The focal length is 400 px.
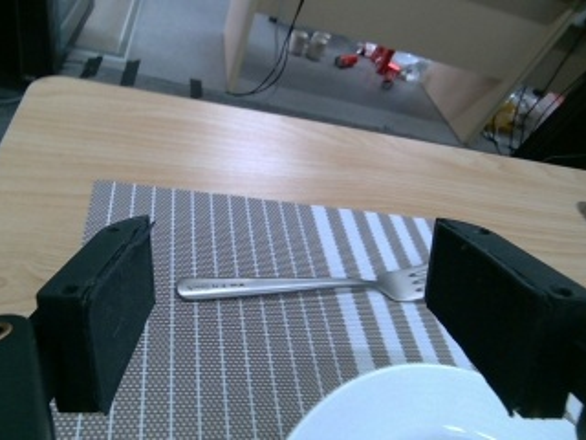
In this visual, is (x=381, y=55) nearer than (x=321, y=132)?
No

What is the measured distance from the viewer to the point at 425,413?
0.182m

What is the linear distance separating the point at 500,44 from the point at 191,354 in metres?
1.879

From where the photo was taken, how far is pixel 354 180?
1.127 ft

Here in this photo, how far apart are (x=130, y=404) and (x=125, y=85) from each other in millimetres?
1556

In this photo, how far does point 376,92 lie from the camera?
2.113 m

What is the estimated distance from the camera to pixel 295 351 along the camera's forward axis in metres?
0.218

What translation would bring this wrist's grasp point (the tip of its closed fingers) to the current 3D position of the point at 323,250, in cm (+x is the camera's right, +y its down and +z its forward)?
(2.1, 1.3, 16.2)

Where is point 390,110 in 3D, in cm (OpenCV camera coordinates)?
(48.0, -54.1, 202.3)

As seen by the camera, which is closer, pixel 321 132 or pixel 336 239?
pixel 336 239

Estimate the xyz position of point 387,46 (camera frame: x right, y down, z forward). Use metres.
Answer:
(0.369, -0.686, 1.610)

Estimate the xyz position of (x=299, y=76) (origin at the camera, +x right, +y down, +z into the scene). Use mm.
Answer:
(27, -708, 1967)

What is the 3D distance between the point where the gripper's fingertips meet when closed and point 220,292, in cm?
12.1

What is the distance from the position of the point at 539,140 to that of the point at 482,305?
1677 millimetres

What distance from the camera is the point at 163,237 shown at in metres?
0.237

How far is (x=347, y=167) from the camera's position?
35.2cm

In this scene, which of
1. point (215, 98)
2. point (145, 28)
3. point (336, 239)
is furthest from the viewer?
point (145, 28)

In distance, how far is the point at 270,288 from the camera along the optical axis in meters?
0.236

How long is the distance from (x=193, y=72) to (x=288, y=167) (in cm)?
155.3

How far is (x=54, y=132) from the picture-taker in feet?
0.864

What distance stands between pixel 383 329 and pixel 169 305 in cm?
12.9

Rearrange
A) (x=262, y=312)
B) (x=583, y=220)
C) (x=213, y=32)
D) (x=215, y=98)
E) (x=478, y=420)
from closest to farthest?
(x=478, y=420)
(x=262, y=312)
(x=583, y=220)
(x=215, y=98)
(x=213, y=32)

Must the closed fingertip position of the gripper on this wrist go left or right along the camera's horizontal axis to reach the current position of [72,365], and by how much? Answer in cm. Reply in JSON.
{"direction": "left", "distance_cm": 3.6}

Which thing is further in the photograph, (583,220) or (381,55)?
(381,55)

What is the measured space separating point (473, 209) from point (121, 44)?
1.750 metres

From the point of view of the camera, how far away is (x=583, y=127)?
1.398 meters

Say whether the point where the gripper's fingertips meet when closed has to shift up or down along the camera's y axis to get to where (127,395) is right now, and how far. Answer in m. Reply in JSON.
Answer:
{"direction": "down", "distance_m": 0.072}
